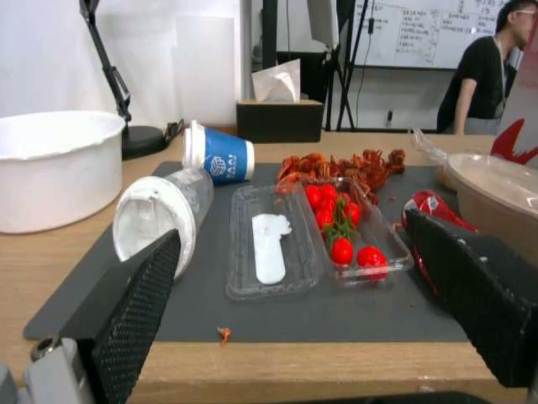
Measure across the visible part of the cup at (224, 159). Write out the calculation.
Real span ≈ 12.9 cm
Opposite edges: (184, 144), (253, 170)
Apparent span = √((253 - 184)² + (170 - 144)²) = 74 px
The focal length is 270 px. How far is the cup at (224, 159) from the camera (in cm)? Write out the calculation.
Depth = focal length × real span / apparent span = 270 × 12.9 / 74 = 47.1 cm
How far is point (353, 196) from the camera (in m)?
0.457
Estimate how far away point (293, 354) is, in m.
0.244
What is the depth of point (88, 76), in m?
0.759
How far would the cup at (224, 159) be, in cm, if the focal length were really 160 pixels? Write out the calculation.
Depth = focal length × real span / apparent span = 160 × 12.9 / 74 = 27.9 cm
